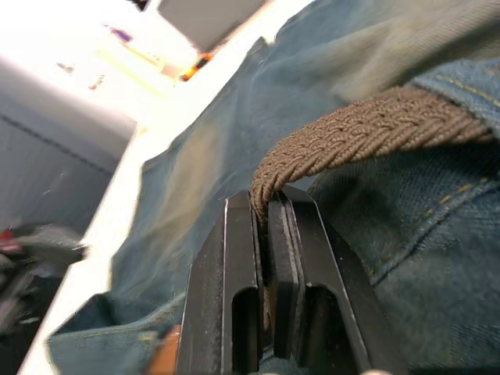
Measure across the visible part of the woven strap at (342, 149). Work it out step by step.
Real span ≈ 4.7 cm
Edges: (253, 181), (462, 107)
Span in pixels = √((462 − 253)² + (181 − 107)²) = 222 px
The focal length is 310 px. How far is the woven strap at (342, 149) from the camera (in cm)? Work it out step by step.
Distance = focal length × real span ÷ span in pixels = 310 × 4.7 ÷ 222 = 6.6 cm
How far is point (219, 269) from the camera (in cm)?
6.3
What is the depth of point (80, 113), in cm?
92.6
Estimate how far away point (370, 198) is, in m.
0.088
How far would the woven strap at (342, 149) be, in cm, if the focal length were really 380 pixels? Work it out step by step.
Distance = focal length × real span ÷ span in pixels = 380 × 4.7 ÷ 222 = 8.0 cm
